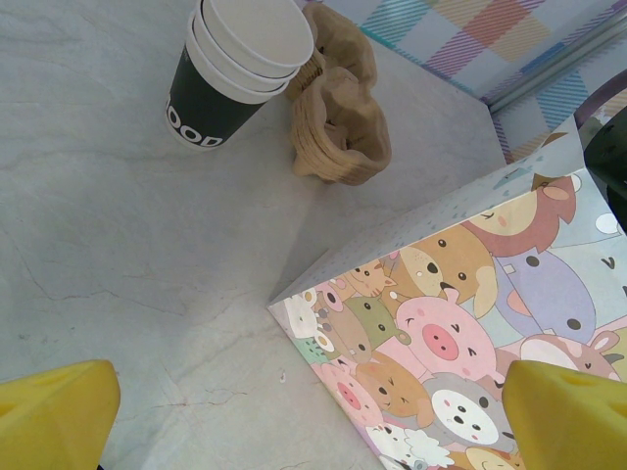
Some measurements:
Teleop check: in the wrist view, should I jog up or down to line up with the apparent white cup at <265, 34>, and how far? 0.082 m up
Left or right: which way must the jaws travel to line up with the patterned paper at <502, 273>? right
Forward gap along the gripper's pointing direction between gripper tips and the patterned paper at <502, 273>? 0.096 m
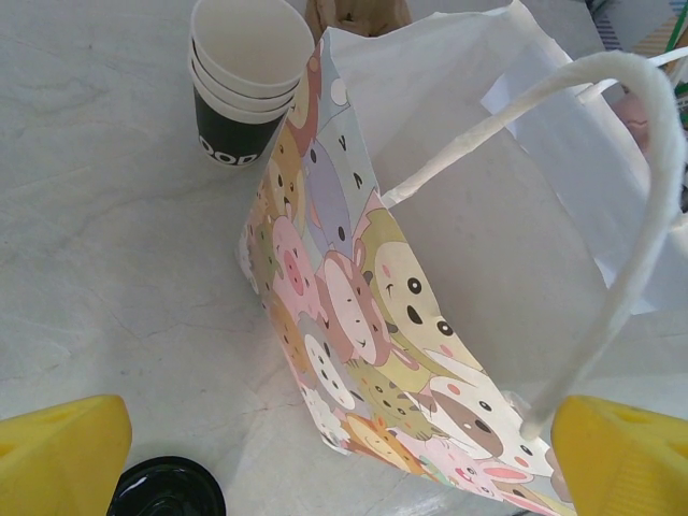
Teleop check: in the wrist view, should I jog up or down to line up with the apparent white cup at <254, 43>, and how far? 0.080 m up
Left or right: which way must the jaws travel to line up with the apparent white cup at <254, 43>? left
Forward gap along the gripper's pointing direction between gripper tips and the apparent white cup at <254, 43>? 0.264 m
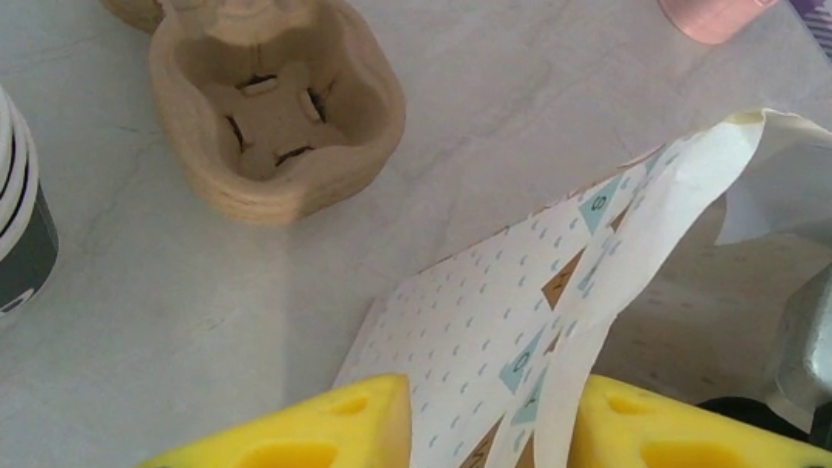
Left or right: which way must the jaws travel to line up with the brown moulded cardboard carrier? left
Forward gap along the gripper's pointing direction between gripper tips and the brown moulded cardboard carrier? 0.236 m
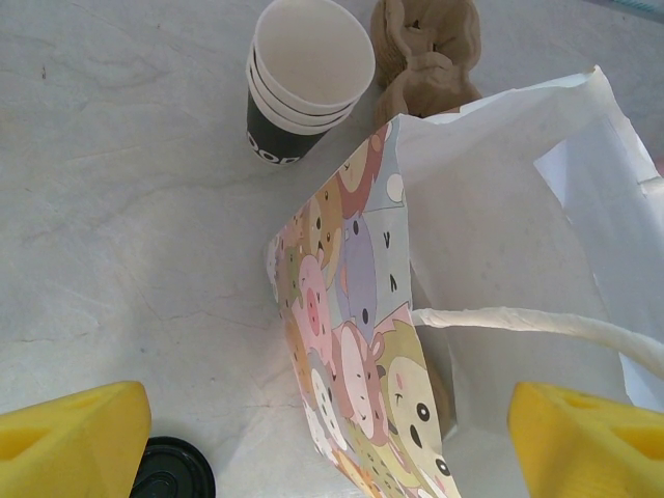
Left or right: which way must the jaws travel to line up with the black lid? left
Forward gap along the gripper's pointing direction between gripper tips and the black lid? 0.140 m
